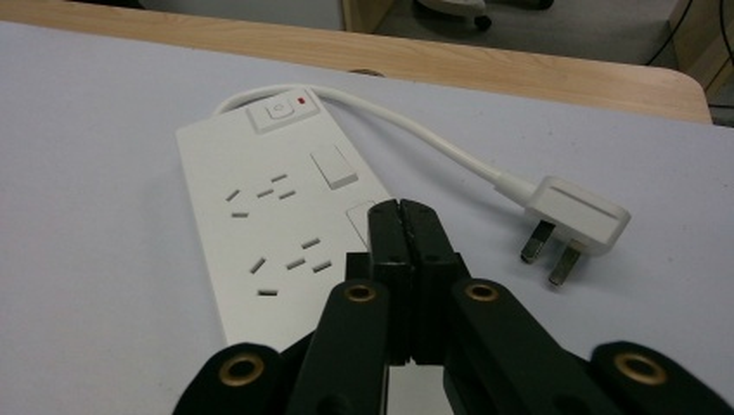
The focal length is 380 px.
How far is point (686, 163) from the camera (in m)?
0.203
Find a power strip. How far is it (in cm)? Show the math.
Pixel: (269, 225)
Edge pixels: (202, 239), (388, 193)
Apparent span = sqrt((388 - 202)^2 + (239 - 193)^2) = 192 px
Physical span ≈ 8.5 cm
Distance = focal length * physical span / apparent span = 380 * 8.5 / 192 = 16.8 cm
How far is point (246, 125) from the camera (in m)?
0.213
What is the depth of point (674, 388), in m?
0.051
